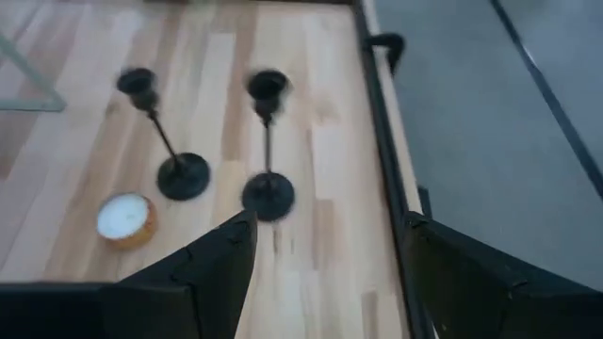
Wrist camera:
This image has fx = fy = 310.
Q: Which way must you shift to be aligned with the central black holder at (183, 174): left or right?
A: Left
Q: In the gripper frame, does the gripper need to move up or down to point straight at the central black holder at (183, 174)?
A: Down
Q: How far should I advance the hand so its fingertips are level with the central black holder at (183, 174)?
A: 10.4 inches
